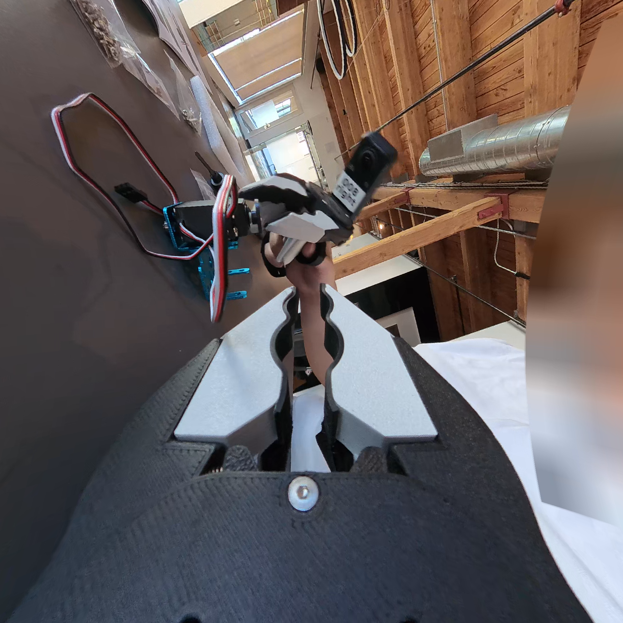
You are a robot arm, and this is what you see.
* **the point at x=142, y=330 to the point at x=56, y=65 straight line (meters):** 0.131
* **distance from camera to the point at x=455, y=429 (meters):** 0.065
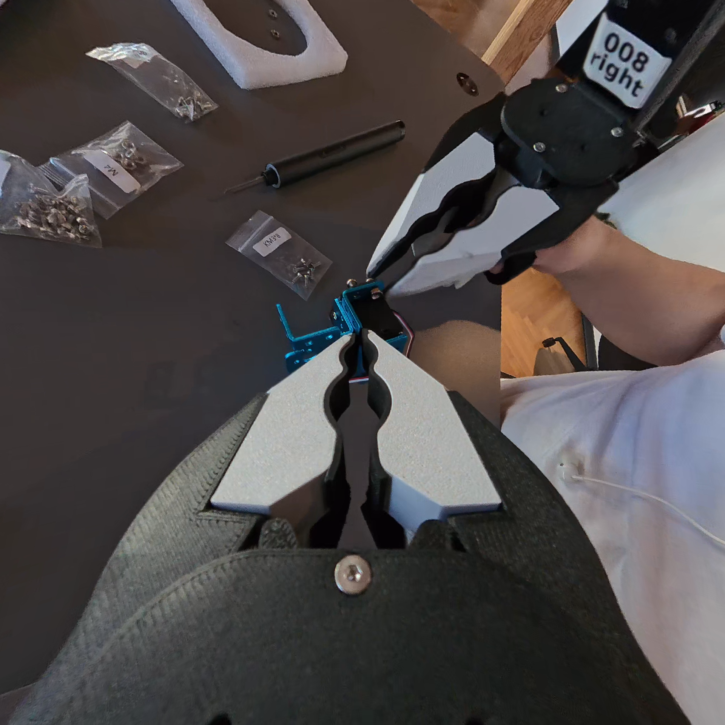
* **the point at x=502, y=281 to the point at x=714, y=108 straight line (meters):** 3.288
* **distance from camera to the point at x=721, y=717 (meters):** 0.127
